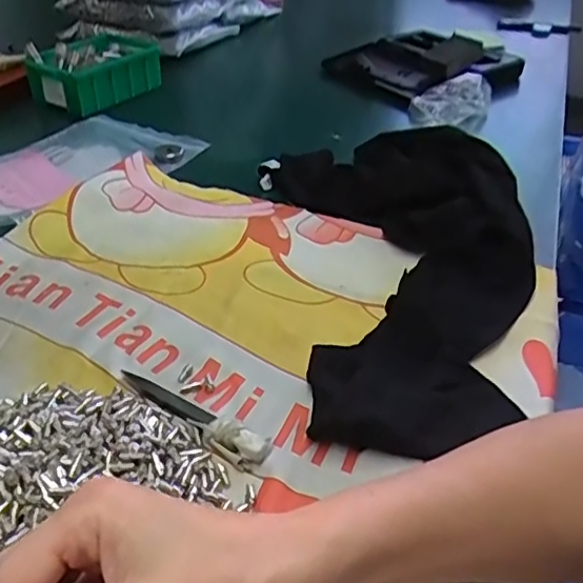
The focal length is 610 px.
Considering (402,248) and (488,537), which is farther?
(402,248)

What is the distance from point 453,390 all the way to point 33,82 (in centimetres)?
60.7

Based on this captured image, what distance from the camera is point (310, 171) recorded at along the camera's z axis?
572 mm

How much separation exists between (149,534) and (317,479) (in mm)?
137

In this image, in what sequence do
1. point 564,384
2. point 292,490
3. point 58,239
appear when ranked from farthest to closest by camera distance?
1. point 564,384
2. point 58,239
3. point 292,490

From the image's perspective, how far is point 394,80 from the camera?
80.6cm

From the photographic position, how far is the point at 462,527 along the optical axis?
0.244m

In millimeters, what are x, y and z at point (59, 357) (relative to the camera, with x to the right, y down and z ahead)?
(-149, 42, 393)

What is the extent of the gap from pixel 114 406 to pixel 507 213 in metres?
0.337

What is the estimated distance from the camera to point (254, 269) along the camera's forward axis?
0.477m

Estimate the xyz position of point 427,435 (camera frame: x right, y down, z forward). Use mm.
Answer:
(74, 78, 335)

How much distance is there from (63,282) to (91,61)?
0.370 metres

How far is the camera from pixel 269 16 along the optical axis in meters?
1.055

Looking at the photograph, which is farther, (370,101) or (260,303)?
(370,101)

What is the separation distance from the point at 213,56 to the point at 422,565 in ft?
2.746

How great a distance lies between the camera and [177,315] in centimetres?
43.0

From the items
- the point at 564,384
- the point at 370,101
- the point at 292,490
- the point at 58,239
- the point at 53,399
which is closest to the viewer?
the point at 292,490

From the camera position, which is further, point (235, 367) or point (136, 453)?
point (235, 367)

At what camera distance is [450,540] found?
0.245 m

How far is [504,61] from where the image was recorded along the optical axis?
31.85 inches

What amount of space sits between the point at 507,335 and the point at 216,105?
56.2cm

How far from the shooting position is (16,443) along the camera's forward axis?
1.050ft

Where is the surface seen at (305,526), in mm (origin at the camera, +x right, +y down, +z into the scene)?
(5, 85, 221)
